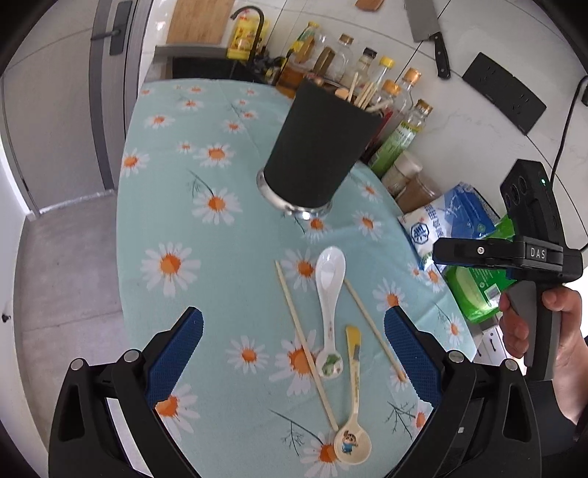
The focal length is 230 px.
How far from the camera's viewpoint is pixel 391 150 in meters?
0.417

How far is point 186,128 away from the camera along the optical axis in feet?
1.082

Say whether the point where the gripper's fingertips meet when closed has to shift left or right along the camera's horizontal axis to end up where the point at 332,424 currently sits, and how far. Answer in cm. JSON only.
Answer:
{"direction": "right", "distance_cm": 3.6}

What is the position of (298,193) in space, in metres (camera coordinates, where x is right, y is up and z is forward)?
(0.003, 0.067, 0.285)

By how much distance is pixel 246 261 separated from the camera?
0.239 meters

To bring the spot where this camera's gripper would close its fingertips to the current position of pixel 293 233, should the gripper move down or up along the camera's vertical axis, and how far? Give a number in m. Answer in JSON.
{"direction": "up", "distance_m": 0.051}

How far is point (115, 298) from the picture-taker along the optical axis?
0.837 metres

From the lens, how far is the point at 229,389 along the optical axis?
6.35 inches

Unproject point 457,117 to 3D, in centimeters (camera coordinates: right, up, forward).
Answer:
(32.8, 25.9, 31.6)

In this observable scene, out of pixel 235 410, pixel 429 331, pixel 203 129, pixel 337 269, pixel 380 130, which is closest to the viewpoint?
pixel 235 410

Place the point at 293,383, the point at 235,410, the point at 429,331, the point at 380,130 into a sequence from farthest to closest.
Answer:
the point at 380,130, the point at 429,331, the point at 293,383, the point at 235,410

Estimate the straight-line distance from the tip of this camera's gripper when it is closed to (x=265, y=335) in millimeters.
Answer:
93

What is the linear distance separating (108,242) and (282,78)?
1.188m

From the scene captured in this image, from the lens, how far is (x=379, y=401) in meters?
0.198

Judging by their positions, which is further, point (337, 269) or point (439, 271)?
point (439, 271)

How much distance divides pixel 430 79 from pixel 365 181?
0.974ft

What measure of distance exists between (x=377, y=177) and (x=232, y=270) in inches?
14.95

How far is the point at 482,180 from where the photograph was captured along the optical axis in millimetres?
313

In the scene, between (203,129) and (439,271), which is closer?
(203,129)

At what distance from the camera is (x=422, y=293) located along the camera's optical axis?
1.051ft

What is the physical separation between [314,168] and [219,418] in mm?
273

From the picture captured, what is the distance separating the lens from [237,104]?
445 millimetres

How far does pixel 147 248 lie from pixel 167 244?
2.3cm

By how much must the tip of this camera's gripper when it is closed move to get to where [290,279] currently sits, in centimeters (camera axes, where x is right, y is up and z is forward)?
(-0.5, -0.2, 11.8)

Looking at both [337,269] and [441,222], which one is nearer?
[337,269]

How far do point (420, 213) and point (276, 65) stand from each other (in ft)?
2.430

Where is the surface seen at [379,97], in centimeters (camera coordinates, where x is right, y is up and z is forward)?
(16.4, 29.2, 35.5)
